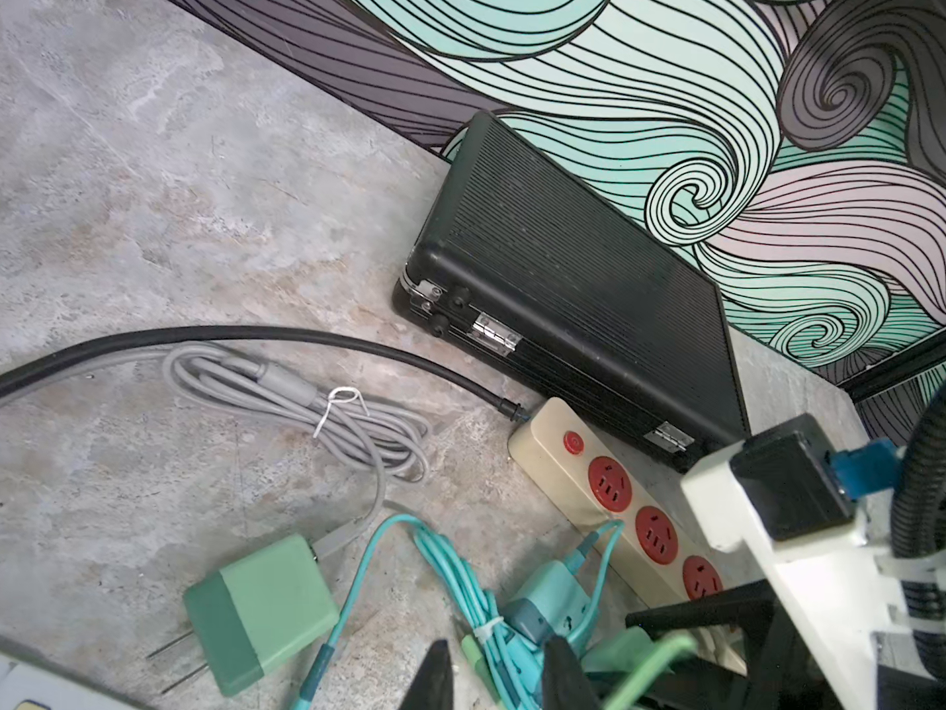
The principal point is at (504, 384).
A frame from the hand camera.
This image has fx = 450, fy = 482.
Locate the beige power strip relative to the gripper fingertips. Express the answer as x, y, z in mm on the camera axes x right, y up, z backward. (110, -54, -194)
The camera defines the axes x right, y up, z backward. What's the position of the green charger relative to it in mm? (-91, -76, -172)
